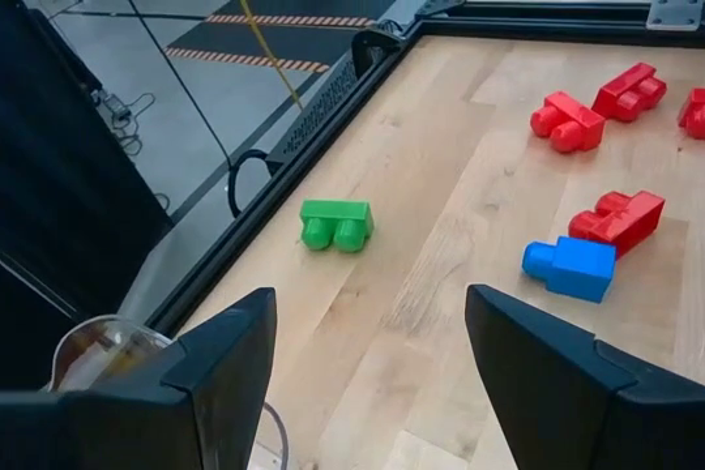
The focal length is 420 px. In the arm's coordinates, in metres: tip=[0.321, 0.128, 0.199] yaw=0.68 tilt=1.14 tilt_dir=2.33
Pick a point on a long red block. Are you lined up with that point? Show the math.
Long red block: at (623, 221)
Going straight down, the gripper lands: below the picture
Gap right in the picture ~ 0.184 m
Gap up in the picture ~ 0.170 m
Picture right, in the arm's axes = (cos(yaw), sin(yaw)) = (cos(0.68), sin(0.68)) = (0.778, 0.629)
Picture up, in the arm's axes = (-sin(yaw), cos(yaw)) = (-0.629, 0.778)
Move = gap right * picture right + gap up * picture up = 0.184 * (0.778, 0.629) + 0.170 * (-0.629, 0.778) = (0.036, 0.248) m
Target = tip + move = (0.321, 0.128) + (0.036, 0.248) = (0.357, 0.376) m
Distance to move = sqrt(0.036**2 + 0.248**2) = 0.251 m
Lined up (within 0.02 m)? 0.251 >= 0.02, so no
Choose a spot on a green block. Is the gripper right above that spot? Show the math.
Green block: at (336, 219)
Going straight down, the gripper lands: below the picture
Gap right in the picture ~ -0.038 m
Gap up in the picture ~ 0.221 m
Picture right, in the arm's axes = (cos(yaw), sin(yaw)) = (cos(0.68), sin(0.68)) = (0.778, 0.629)
Picture up, in the arm's axes = (-sin(yaw), cos(yaw)) = (-0.629, 0.778)
Move = gap right * picture right + gap up * picture up = -0.038 * (0.778, 0.629) + 0.221 * (-0.629, 0.778) = (-0.169, 0.148) m
Target = tip + move = (0.321, 0.128) + (-0.169, 0.148) = (0.152, 0.276) m
Distance to move = sqrt((-0.169)**2 + 0.148**2) = 0.225 m
Lined up (within 0.02 m)? 0.225 >= 0.02, so no
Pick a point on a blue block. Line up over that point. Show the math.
Blue block: at (573, 263)
Going straight down, the gripper lands: below the picture
Gap right in the picture ~ 0.136 m
Gap up in the picture ~ 0.138 m
Picture right, in the arm's axes = (cos(yaw), sin(yaw)) = (cos(0.68), sin(0.68)) = (0.778, 0.629)
Picture up, in the arm's axes = (-sin(yaw), cos(yaw)) = (-0.629, 0.778)
Move = gap right * picture right + gap up * picture up = 0.136 * (0.778, 0.629) + 0.138 * (-0.629, 0.778) = (0.019, 0.193) m
Target = tip + move = (0.321, 0.128) + (0.019, 0.193) = (0.340, 0.321) m
Distance to move = sqrt(0.019**2 + 0.193**2) = 0.194 m
Already lined up (within 0.02 m)? 0.194 >= 0.02, so no
